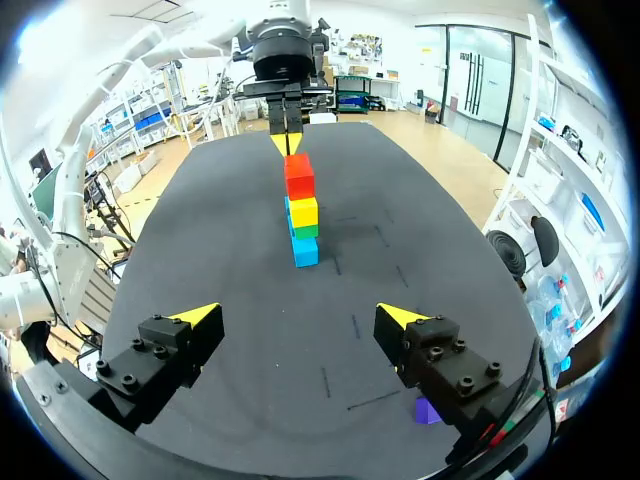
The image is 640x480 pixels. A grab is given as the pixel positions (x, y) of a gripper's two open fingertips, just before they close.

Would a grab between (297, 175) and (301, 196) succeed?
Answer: No

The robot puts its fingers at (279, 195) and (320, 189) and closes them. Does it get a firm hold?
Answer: Yes

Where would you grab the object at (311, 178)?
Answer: [[277, 192], [320, 185]]

